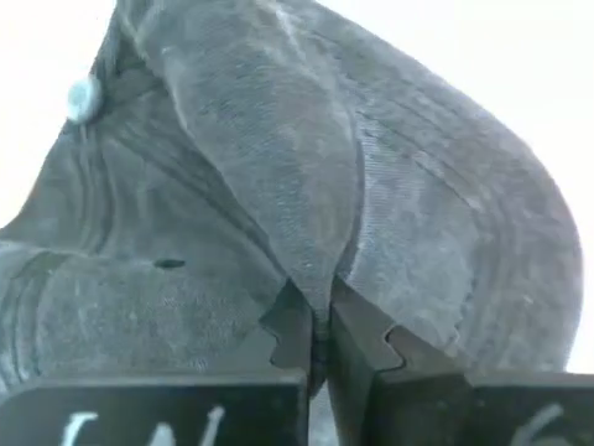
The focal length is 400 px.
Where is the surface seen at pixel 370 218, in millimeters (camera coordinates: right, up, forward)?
(21, 1, 114)

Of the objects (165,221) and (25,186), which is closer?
(165,221)

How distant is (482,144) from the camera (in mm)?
118

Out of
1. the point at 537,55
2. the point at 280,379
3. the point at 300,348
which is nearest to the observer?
the point at 280,379

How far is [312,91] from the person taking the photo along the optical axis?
0.355 ft

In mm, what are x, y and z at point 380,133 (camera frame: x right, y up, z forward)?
(24, 26, 116)

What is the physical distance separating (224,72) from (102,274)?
0.068m

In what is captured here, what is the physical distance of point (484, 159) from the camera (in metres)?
0.119

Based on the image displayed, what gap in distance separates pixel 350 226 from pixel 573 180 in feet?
0.282

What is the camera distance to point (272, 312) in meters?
0.080

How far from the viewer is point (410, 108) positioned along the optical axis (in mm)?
117

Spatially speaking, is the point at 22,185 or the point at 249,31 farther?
the point at 22,185

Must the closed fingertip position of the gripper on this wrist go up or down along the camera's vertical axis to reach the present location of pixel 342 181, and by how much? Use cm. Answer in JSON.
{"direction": "up", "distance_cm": 3.1}

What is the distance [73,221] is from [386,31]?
123 millimetres

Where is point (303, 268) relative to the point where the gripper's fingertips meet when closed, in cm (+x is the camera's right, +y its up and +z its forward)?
(-0.4, 0.9, -1.3)

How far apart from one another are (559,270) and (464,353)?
39 mm

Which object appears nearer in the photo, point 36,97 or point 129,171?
point 129,171

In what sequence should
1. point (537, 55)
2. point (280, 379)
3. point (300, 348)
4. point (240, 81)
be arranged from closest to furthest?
point (280, 379) < point (300, 348) < point (240, 81) < point (537, 55)

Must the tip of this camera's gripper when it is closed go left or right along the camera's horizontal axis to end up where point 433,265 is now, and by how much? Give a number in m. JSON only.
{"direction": "right", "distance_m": 0.034}

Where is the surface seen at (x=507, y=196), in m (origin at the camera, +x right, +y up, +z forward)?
(0.062, 0.008, 0.120)

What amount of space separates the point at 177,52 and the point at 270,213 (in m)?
0.051

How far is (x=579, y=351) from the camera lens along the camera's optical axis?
14.1cm

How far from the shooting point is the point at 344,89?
115 mm

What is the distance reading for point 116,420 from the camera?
1.37 inches

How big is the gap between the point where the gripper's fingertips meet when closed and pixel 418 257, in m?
0.032

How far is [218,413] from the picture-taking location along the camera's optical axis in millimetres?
35

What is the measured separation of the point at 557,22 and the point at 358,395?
5.46 inches
